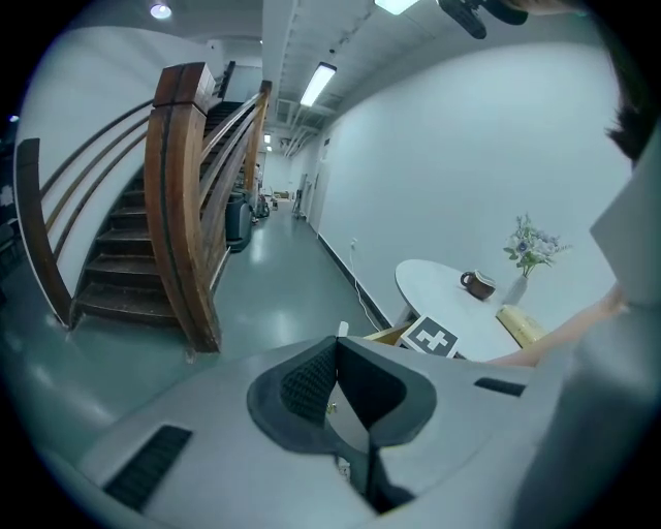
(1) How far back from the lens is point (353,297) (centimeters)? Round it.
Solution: Around 150 cm
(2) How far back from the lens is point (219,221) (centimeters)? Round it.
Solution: Around 118 cm
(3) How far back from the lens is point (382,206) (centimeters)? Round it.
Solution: Around 124 cm
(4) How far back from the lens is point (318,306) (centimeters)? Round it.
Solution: Around 129 cm
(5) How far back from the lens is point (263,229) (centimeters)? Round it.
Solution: Around 257 cm
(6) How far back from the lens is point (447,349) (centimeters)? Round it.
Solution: Around 15 cm
